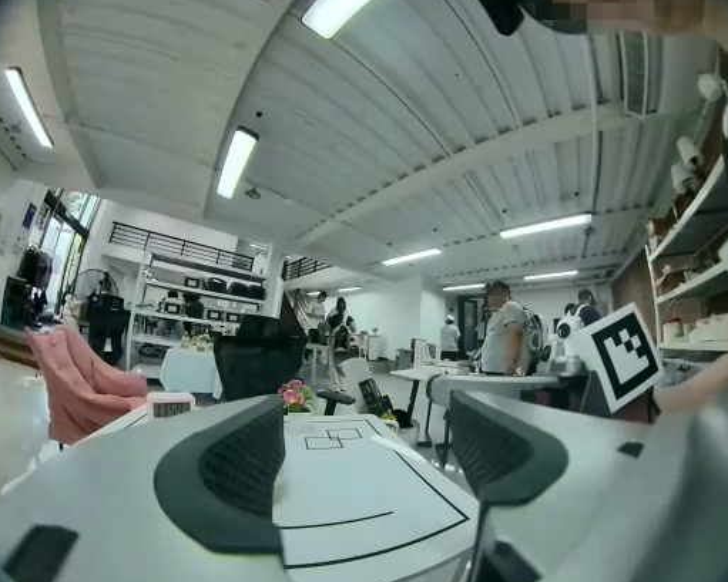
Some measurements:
The depth at the spot at [439, 224] is 328 centimeters.
distance from the spot at [439, 224] to the spot at [181, 198] is roughly 414 centimeters
From the viewpoint of this photo, the spot at [476, 234] is 344 centimeters away.
The camera sees the spot at [316, 466] at a depth of 39 centimeters.
Of the spot at [269, 128] and the spot at [346, 466], the lower depth value goes to the spot at [346, 466].
The distance from the camera to the spot at [257, 172] comes out to 235 centimeters.
In camera coordinates, the spot at [181, 198] has a depth of 266 centimeters.
